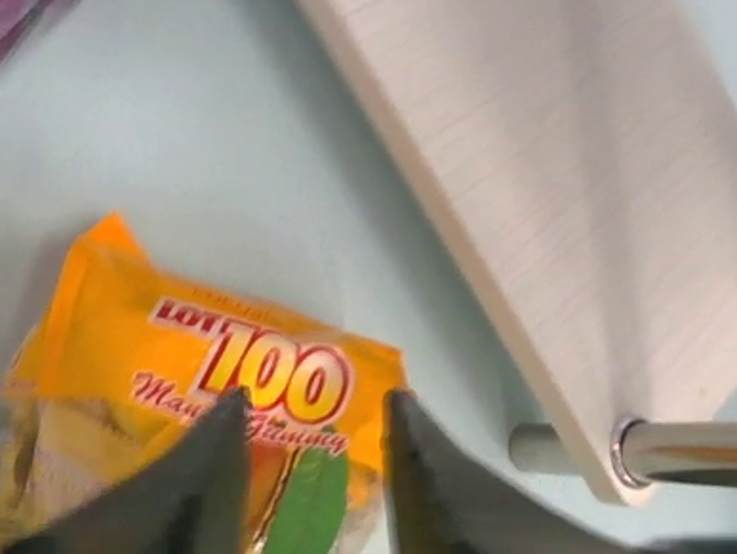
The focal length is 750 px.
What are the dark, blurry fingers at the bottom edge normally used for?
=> They are used for gripping and picking things up.
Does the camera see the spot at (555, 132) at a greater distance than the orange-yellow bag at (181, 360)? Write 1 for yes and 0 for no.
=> 1
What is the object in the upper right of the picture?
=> It is a flat, light-coloured wooden board.
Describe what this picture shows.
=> An orange bag of Lot 100 mango gummies lies on a pale surface beside a light wooden board with a metal rod through it, with dark blurry gripper fingers at the bottom edge.
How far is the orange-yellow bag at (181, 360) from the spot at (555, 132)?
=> 19.6 cm
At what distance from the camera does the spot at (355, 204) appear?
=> 34.5 cm
